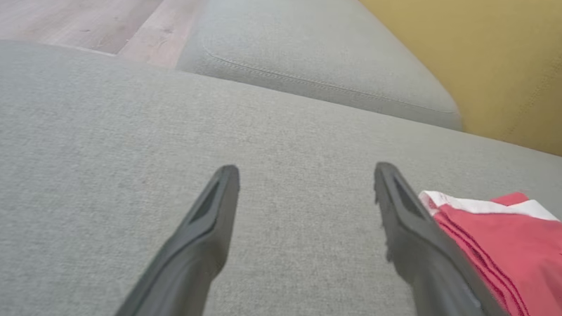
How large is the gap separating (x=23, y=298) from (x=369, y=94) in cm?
55.1

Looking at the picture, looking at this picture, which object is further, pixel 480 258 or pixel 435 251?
pixel 480 258

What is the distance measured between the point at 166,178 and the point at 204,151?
0.04 metres

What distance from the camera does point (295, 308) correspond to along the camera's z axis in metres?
0.20

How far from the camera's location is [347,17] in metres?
0.90

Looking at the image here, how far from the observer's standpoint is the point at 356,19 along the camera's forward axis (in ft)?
3.02

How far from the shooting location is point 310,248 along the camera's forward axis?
230mm

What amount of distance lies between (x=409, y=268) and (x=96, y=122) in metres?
0.28

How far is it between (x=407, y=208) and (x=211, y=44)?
0.57 m

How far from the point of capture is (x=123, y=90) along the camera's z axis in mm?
337

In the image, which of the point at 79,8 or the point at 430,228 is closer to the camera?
the point at 430,228

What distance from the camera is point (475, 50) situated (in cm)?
72.0

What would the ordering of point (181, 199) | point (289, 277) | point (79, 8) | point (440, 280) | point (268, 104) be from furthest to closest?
point (79, 8), point (268, 104), point (181, 199), point (289, 277), point (440, 280)

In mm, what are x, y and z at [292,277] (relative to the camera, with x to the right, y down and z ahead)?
(7, 72, 210)

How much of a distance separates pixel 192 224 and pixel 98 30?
1.47 meters

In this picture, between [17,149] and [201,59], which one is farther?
[201,59]

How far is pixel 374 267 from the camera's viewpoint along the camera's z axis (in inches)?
9.03

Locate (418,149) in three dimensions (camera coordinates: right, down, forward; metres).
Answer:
(0.156, -0.009, 0.381)

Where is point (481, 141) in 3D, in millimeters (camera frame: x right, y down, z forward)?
(281, -23, 462)

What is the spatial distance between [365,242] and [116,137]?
0.673ft

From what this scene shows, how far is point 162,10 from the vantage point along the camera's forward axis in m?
1.64

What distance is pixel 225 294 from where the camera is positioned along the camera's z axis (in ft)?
0.63

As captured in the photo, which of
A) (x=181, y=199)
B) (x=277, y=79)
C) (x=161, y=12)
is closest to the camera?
(x=181, y=199)
